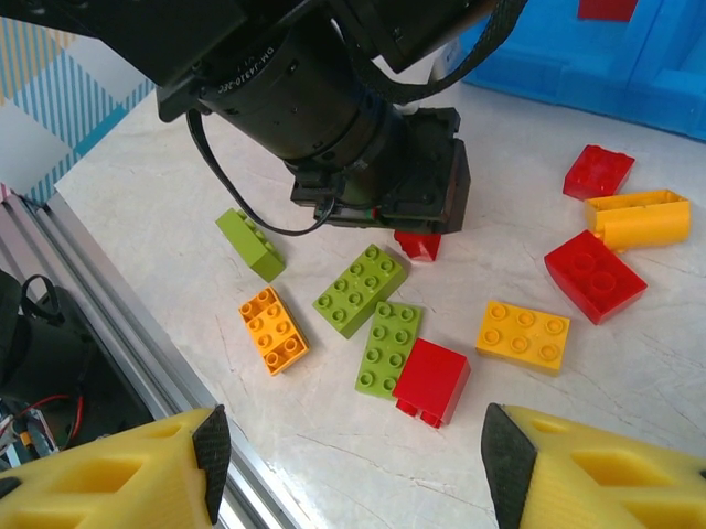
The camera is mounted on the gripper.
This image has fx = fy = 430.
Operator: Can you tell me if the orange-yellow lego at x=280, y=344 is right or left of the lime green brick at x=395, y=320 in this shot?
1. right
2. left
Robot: 2. left
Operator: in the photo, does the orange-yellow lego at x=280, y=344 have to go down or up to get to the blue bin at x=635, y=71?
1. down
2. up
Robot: 2. up
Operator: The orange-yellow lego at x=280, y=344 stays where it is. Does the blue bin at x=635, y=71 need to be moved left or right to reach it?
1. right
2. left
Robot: 2. left
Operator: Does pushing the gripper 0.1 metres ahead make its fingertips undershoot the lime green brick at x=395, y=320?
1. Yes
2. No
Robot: 1. Yes
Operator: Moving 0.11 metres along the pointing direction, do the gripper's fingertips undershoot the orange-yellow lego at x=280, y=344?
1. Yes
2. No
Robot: 1. Yes
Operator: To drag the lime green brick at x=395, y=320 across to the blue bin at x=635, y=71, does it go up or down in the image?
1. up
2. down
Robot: 1. up
